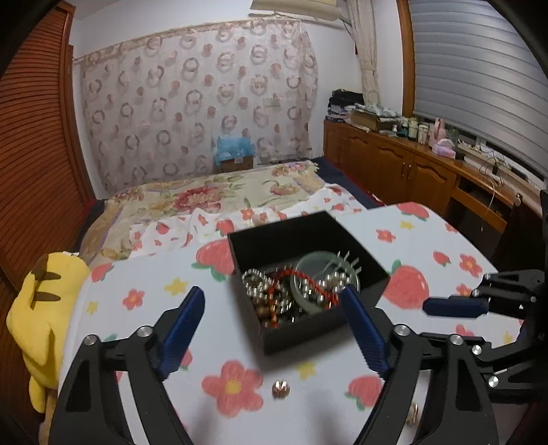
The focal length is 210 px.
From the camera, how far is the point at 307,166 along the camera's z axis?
4.465 feet

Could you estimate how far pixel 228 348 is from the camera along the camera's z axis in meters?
0.18

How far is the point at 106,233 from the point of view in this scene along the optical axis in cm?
72.2

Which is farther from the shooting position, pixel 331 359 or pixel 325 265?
pixel 325 265

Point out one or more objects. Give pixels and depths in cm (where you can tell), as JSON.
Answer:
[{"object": "small gold-toned ornament", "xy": [281, 390], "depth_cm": 14.5}, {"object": "twisted red cord", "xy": [301, 277]}, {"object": "white cloth", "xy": [428, 240], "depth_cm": 29.6}, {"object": "black box", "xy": [321, 329], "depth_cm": 17.7}, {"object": "yellow plush toy", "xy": [45, 308]}]

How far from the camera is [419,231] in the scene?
1.036ft

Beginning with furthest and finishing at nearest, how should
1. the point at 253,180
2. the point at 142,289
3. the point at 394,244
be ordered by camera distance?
1. the point at 253,180
2. the point at 394,244
3. the point at 142,289

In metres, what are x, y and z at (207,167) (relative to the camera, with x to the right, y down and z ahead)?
(-0.655, -0.646, 1.940)

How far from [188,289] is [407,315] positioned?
0.874 feet

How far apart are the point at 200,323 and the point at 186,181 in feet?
3.99

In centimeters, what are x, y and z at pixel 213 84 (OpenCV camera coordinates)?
(-54.1, -134.5, 150.3)

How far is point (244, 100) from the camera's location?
168.5cm

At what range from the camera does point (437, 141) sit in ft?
3.38

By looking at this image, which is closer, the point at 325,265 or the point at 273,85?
the point at 325,265

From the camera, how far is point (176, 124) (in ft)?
5.23

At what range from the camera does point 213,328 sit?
200 millimetres

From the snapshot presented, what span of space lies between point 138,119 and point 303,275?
2.06 metres

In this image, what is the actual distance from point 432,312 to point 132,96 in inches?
87.24
